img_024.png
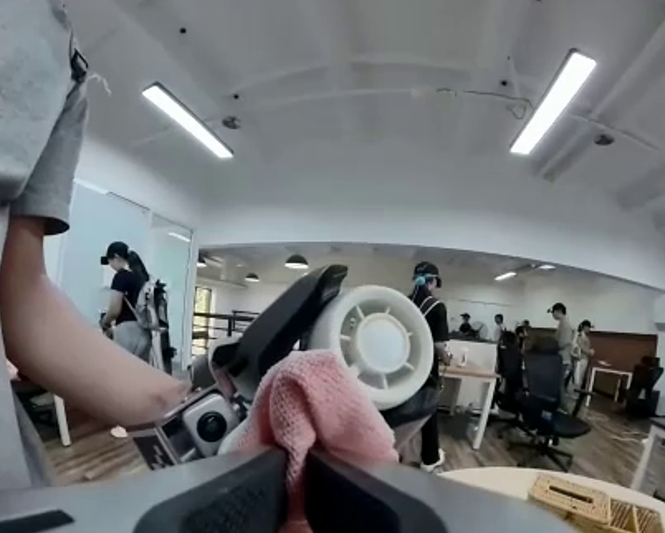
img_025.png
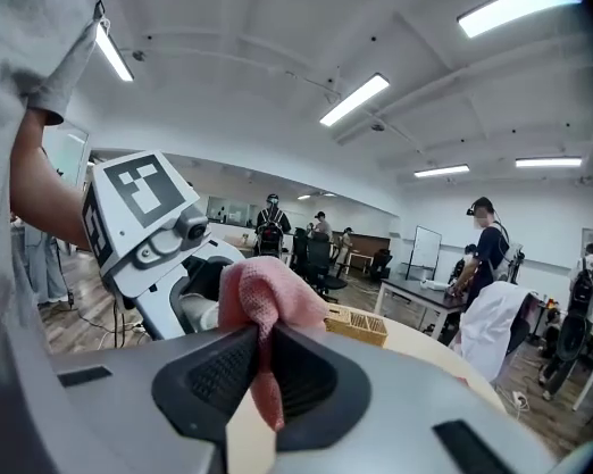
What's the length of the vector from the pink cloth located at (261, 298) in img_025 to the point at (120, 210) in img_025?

about 0.11 m

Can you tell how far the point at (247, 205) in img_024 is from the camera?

about 3.97 m

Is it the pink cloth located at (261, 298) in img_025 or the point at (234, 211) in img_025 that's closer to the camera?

the pink cloth located at (261, 298) in img_025

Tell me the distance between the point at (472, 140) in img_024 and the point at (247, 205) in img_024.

about 3.45 m

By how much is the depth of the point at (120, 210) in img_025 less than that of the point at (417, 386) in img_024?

0.06 m

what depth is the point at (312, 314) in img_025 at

about 0.09 m

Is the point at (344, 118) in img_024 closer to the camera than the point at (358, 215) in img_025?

yes

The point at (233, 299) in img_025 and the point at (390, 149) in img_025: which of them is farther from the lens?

the point at (390, 149) in img_025

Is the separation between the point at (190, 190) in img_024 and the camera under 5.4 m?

yes

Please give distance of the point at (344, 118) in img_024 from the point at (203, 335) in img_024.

about 4.28 m

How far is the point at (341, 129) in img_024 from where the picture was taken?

about 3.49 m

